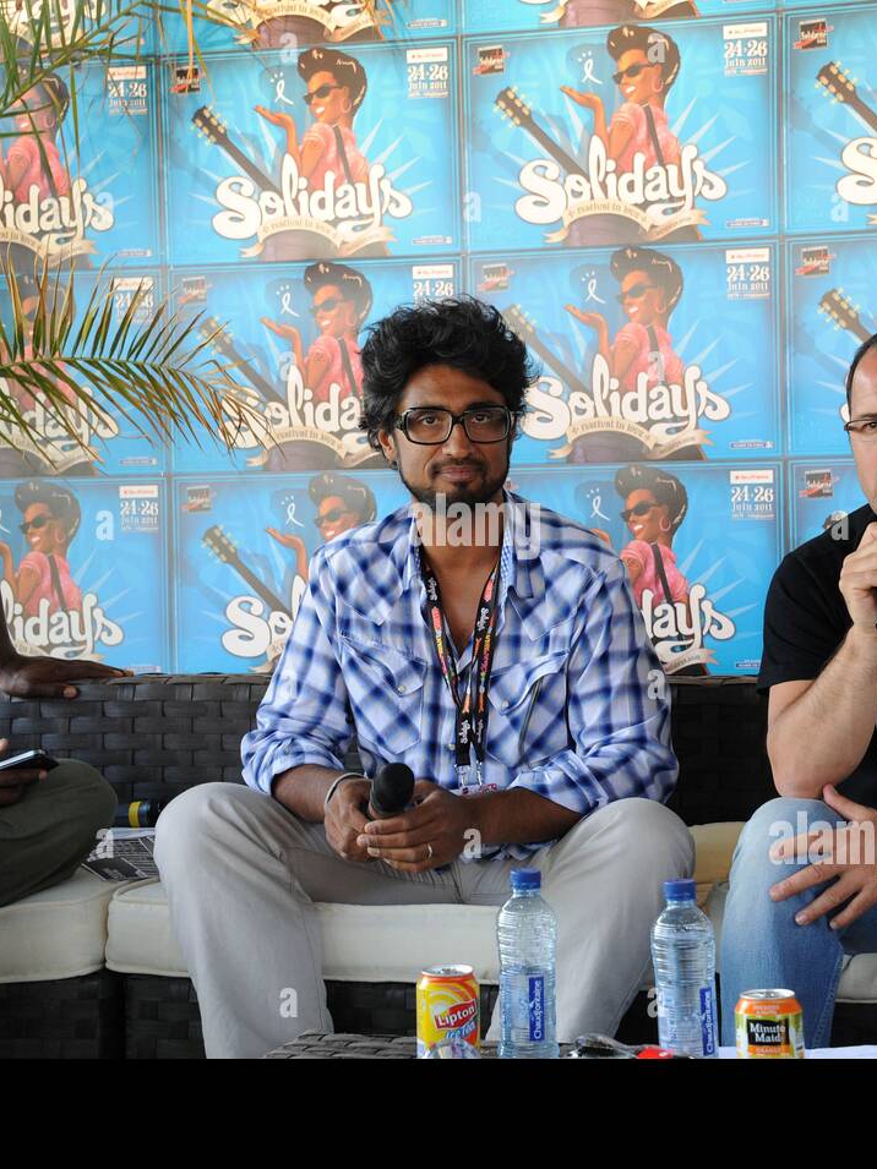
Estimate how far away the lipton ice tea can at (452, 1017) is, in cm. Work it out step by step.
Edge pixels: (448, 965), (448, 1058)
Actual size: about 9.7 cm
Apparent size = 1058 - 965 = 93 px
Focal length: about 1470 px
Depth = focal length * actual size / apparent size = 1470 * 9.7 / 93 = 153.3 cm
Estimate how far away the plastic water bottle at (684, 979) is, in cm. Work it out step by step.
Edge pixels: (681, 878), (686, 1056)
Actual size: about 21.4 cm
Apparent size = sqrt((686 - 681)^2 + (1056 - 878)^2) = 178 px
Depth = focal length * actual size / apparent size = 1470 * 21.4 / 178 = 176.7 cm
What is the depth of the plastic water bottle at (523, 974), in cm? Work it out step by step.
Edge pixels: (523, 867), (527, 1058)
Actual size: about 21.1 cm
Apparent size = sqrt((527 - 523)^2 + (1058 - 867)^2) = 191 px
Depth = focal length * actual size / apparent size = 1470 * 21.1 / 191 = 162.4 cm
